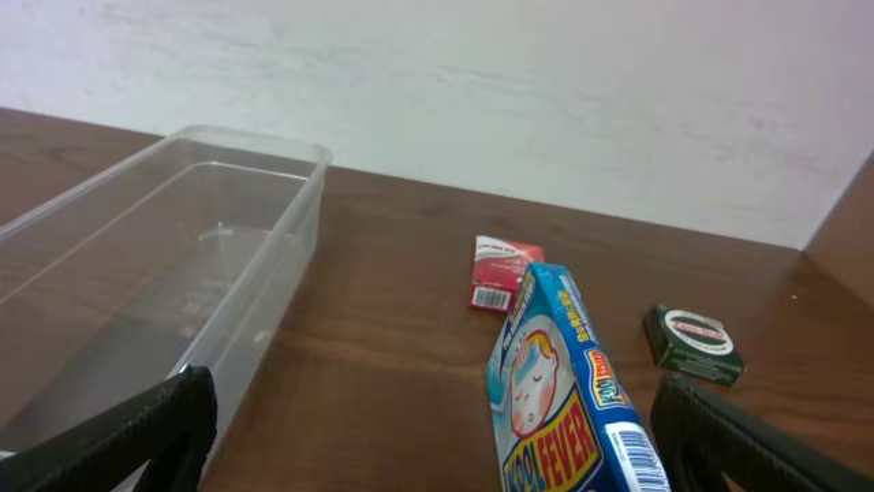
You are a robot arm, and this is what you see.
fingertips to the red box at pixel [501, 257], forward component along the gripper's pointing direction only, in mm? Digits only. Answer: 301
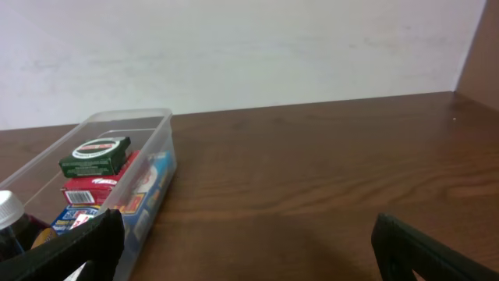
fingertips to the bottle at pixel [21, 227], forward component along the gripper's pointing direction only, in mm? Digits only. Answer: 89
